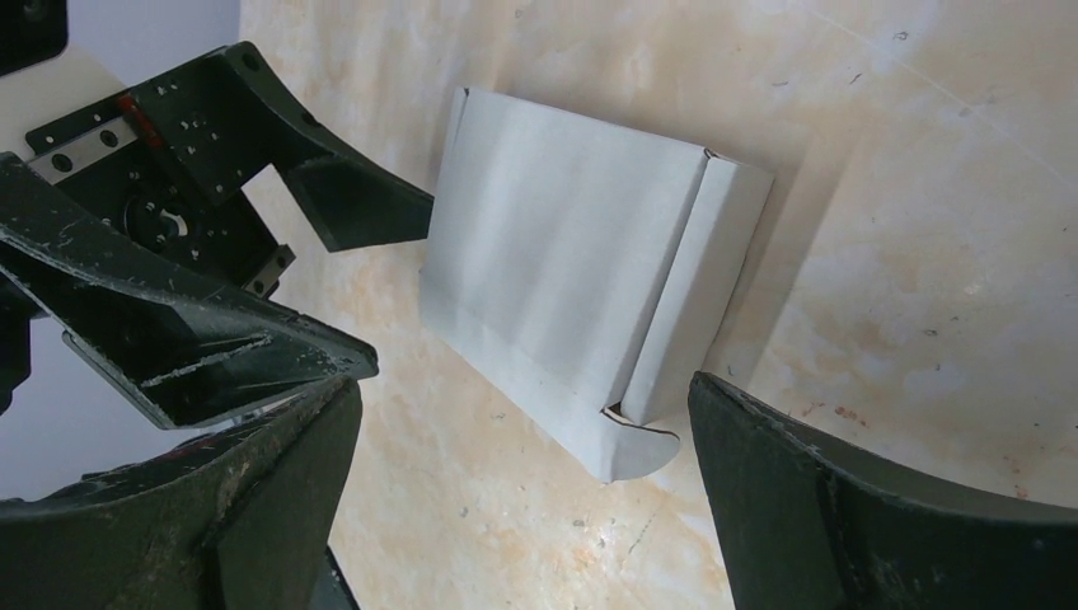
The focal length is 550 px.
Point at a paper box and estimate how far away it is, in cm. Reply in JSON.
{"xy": [593, 223], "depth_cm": 16.8}
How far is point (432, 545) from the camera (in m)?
0.309
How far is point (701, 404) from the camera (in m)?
0.139
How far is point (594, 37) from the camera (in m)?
0.202
